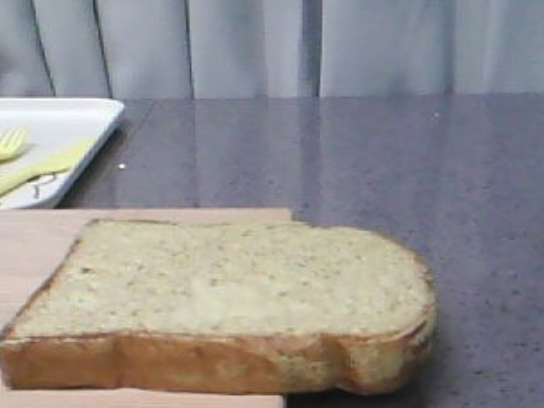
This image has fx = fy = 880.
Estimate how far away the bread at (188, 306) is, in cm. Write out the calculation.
Physical size ~ 13.9 cm
Endpoints: (26, 305), (436, 310)
Size in the image = sqrt((436 - 26)**2 + (310 - 305)**2) = 410 px
Depth = focal length * physical size / size in the image = 880 * 13.9 / 410 = 29.8 cm
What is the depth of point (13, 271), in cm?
37.6
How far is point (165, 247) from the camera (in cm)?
34.9
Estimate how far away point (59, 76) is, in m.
0.760
